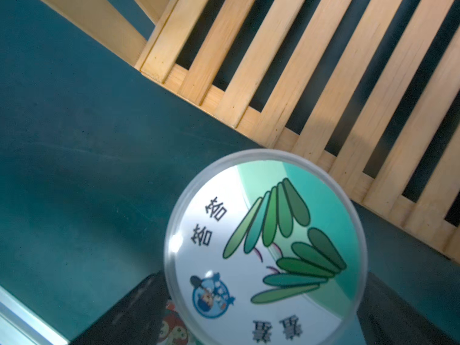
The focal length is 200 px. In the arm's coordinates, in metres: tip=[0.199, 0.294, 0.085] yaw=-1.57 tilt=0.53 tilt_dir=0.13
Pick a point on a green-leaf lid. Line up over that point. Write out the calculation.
Green-leaf lid: pixel (265, 239)
Going straight down, the gripper lands at: (259, 287)
Gap right in the picture ≈ 0.004 m
Gap up in the picture ≈ 0.025 m
Picture right, in the arm's axes = (cos(yaw), sin(yaw)) = (cos(-1.57), sin(-1.57)) = (0.001, -1.000)
Picture up, in the arm's axes = (-sin(yaw), cos(yaw)) = (1.000, 0.001)
Move = gap right × picture right + gap up × picture up = 0.004 × (0.001, -1.000) + 0.025 × (1.000, 0.001) = (0.025, -0.004) m
Target = tip + move = (0.199, 0.294) + (0.025, -0.004) = (0.224, 0.290) m
Length of the move = √(0.025² + (-0.004)²) = 0.025 m
Lined up to begin with (within 0.02 m)? 0.025 ≥ 0.02, so no
